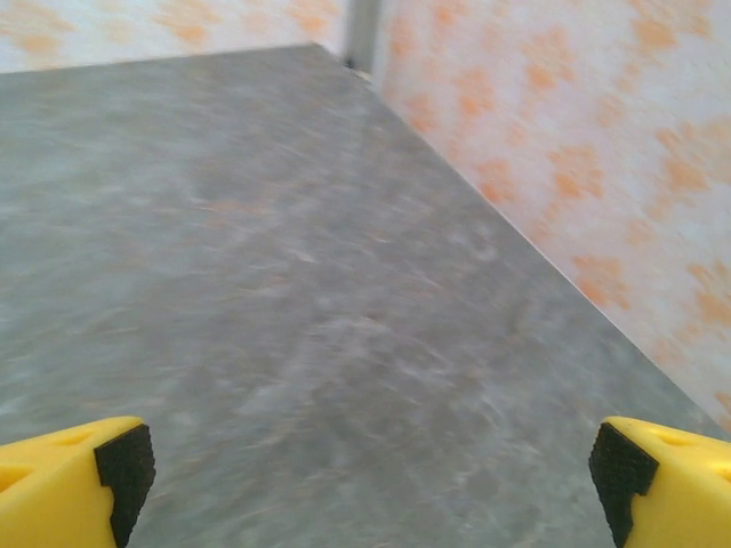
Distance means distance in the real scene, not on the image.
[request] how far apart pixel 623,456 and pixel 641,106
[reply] Approx. 29.5 centimeters.
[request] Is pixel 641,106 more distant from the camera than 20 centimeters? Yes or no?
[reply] Yes.
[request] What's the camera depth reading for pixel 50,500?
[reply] Approx. 6.6 centimeters.
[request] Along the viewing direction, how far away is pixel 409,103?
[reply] Approx. 53.9 centimeters.
